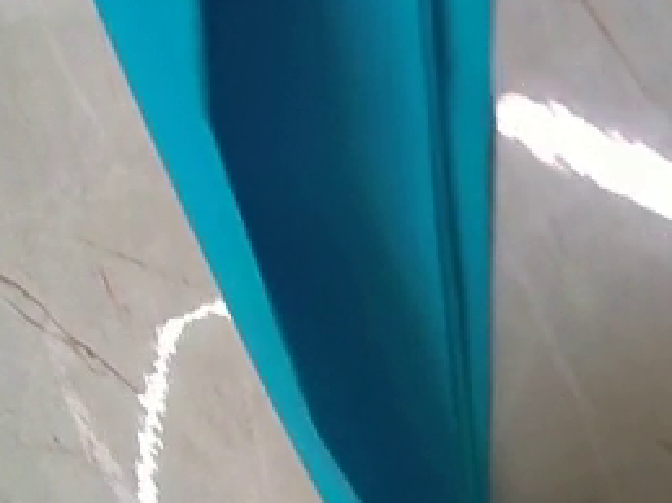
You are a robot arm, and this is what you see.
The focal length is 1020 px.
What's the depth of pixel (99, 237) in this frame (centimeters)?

11.9 centimeters

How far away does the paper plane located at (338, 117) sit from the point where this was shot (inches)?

3.2 inches

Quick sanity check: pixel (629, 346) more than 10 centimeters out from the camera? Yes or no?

no

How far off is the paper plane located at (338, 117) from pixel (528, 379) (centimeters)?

2.6 centimeters

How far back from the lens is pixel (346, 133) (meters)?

0.082 meters

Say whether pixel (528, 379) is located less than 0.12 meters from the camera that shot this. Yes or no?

yes

